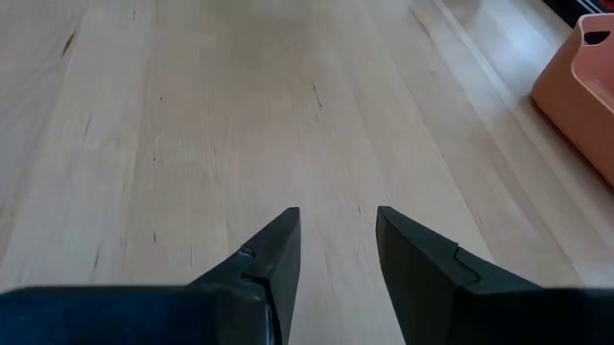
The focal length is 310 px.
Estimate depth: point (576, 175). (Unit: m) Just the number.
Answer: 0.227
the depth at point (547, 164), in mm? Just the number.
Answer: 231
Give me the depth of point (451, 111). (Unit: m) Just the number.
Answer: 0.246
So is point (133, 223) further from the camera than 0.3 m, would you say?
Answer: no
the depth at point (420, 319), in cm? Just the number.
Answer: 7.3
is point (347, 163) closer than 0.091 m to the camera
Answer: no
